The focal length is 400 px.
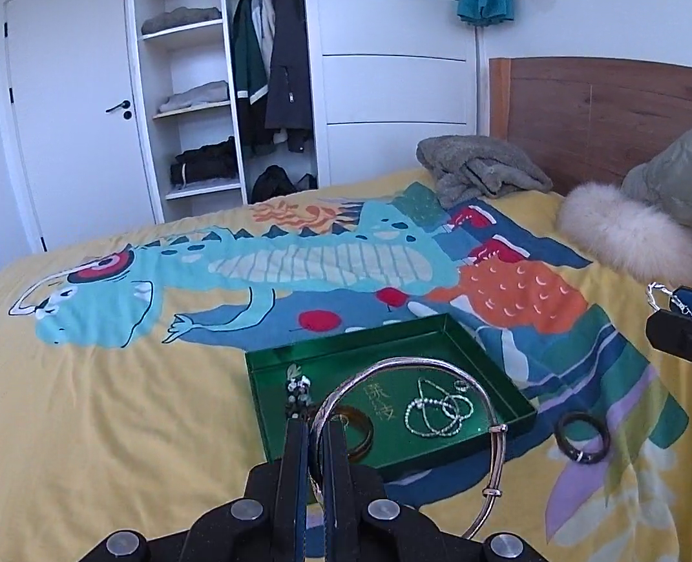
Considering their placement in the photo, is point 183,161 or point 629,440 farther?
point 183,161

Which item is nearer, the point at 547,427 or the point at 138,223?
the point at 547,427

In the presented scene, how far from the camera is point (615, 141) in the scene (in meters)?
0.839

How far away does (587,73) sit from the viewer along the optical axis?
87.7cm

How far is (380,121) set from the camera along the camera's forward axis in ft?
5.262

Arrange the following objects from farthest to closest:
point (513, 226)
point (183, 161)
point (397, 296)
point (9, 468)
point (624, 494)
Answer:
1. point (183, 161)
2. point (513, 226)
3. point (397, 296)
4. point (9, 468)
5. point (624, 494)

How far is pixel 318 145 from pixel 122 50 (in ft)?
4.284

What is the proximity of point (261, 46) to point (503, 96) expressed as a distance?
1.010 meters

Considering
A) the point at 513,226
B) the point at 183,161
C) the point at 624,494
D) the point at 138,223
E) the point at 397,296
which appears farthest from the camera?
the point at 138,223

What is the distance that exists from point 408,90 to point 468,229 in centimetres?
98.7

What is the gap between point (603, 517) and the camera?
0.284 m

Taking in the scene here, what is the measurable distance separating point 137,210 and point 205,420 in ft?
6.747

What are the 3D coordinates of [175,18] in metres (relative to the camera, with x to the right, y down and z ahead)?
(-0.683, -1.147, 1.313)

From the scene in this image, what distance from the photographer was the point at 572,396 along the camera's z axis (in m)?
0.438

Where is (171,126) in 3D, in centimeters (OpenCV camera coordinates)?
(-83.9, -78.7, 173.8)

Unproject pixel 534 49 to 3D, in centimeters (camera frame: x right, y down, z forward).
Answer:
(69.4, -86.0, 115.9)

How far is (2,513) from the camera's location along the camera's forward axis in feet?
0.878

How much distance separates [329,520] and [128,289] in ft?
2.685

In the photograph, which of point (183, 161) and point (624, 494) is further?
point (183, 161)

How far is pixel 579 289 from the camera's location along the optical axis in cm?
55.1

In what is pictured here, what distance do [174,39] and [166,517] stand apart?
6.247 ft

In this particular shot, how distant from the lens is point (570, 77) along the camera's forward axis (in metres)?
0.958

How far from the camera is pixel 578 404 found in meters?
0.427
